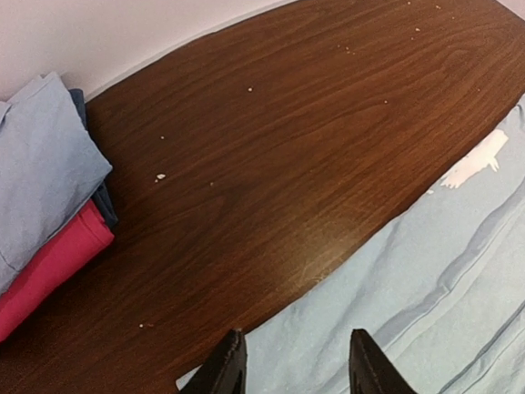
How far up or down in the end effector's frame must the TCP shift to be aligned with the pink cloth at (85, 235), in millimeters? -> 39 millimeters down.
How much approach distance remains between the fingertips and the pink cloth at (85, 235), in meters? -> 0.112 meters.
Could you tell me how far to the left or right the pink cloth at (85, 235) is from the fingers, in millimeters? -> 177 millimeters to the left.
